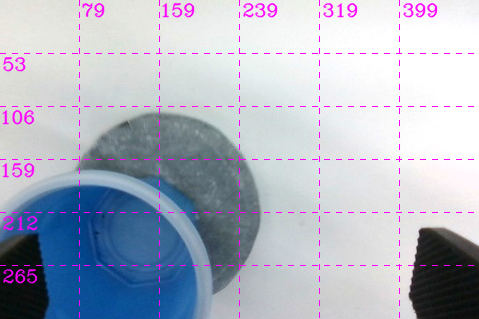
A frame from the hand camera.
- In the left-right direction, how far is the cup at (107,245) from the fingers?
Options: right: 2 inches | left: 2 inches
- left: 2 inches
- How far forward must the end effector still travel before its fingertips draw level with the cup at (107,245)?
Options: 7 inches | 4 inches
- 4 inches
